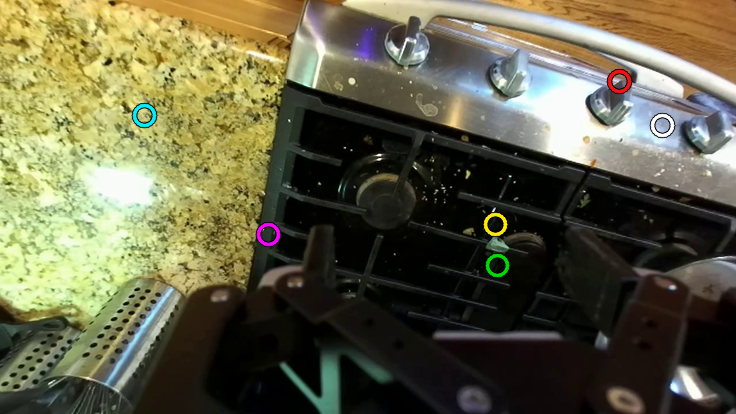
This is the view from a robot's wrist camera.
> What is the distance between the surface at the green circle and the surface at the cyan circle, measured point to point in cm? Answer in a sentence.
The segment joining the surface at the green circle and the surface at the cyan circle has a length of 50.7 cm.
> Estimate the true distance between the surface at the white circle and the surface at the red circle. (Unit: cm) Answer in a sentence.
Going straight from the surface at the white circle to the surface at the red circle covers 8.7 cm.
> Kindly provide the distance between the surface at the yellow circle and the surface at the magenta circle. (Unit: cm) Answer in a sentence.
From the surface at the yellow circle to the surface at the magenta circle it is 31.0 cm.
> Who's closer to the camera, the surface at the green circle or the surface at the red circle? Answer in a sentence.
Of the surface at the green circle and the surface at the red circle, nearest the camera position is the surface at the red circle.
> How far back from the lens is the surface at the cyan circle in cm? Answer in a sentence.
The depth of the surface at the cyan circle is 52.9 cm.
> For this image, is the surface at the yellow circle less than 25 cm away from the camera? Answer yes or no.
no
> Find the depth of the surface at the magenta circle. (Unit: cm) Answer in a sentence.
The surface at the magenta circle appears at a camera distance of 58.4 cm.
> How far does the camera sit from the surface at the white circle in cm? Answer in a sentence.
The surface at the white circle has a depth from the camera of 51.4 cm.
